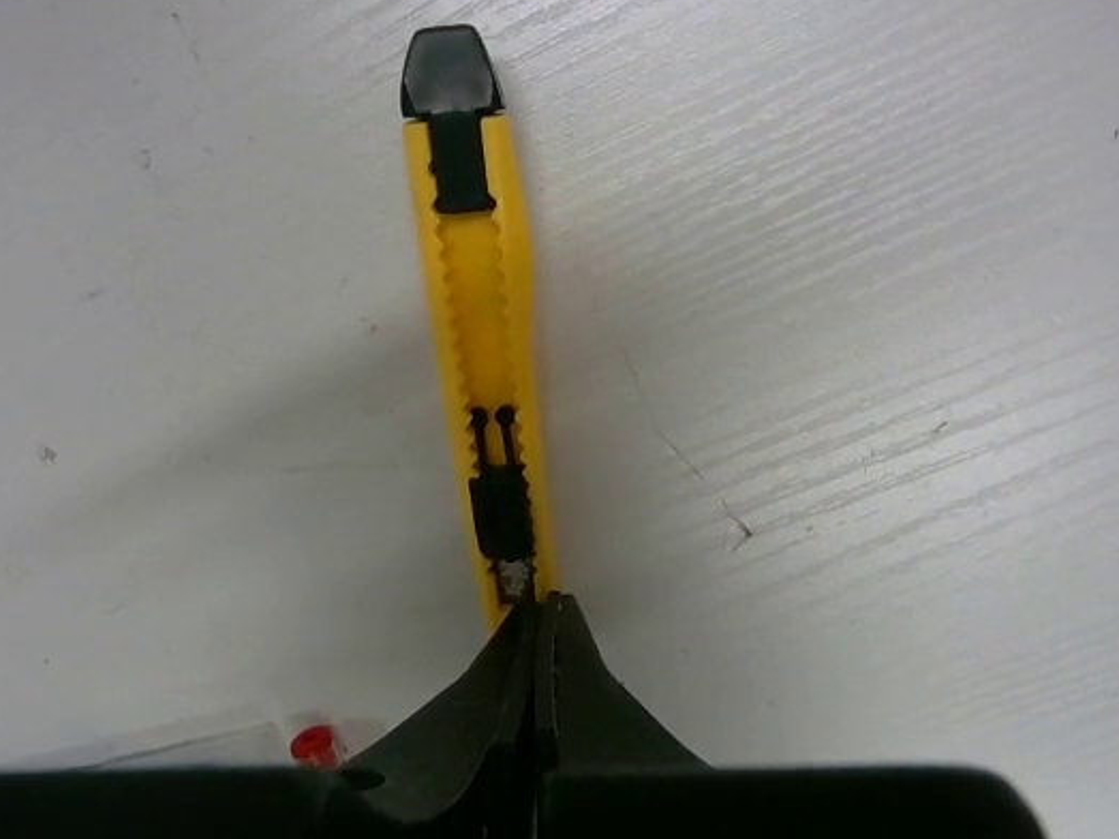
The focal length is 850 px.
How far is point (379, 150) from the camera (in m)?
0.128
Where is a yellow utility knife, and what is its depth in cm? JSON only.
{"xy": [461, 155], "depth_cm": 12.3}
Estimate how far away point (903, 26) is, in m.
0.120
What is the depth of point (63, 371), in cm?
14.3
